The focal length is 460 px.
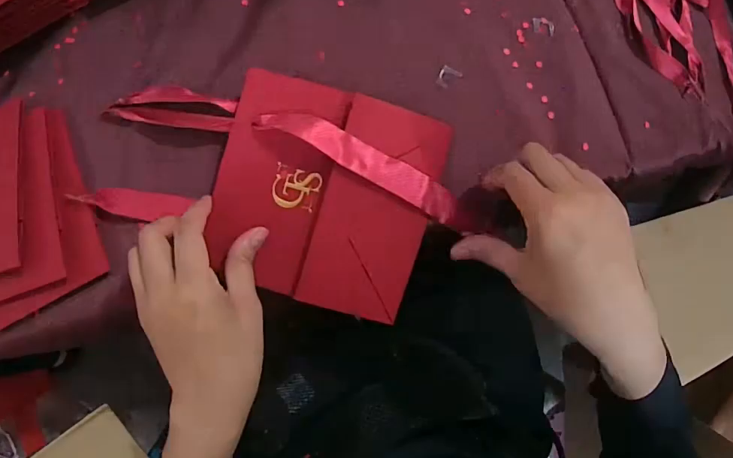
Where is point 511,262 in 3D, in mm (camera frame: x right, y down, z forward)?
(87, 19, 267)

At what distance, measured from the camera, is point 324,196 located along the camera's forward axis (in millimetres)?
297

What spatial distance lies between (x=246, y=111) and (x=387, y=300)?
0.506ft

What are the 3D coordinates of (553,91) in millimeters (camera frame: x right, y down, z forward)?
(142, -103, 316)

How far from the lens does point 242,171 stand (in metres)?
0.291

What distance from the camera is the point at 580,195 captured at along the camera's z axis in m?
0.238

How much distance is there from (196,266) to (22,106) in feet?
0.712

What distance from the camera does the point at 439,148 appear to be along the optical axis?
0.303 m

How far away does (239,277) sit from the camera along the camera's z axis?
276mm

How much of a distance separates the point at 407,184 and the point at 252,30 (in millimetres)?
158

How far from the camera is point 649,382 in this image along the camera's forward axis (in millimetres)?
245

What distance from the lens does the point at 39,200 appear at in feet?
0.897

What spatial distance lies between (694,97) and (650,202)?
226 mm

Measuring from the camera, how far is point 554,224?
0.230 m

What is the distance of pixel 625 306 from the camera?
233mm

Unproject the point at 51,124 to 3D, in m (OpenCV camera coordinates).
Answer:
(-0.236, -0.084, 0.285)
